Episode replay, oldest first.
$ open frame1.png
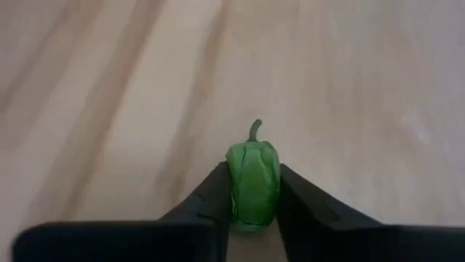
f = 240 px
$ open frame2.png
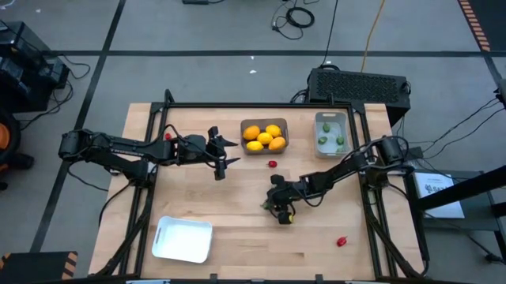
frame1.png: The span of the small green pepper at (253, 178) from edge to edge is 0.02 m.
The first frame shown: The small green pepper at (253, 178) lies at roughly 0.09 m from the camera.
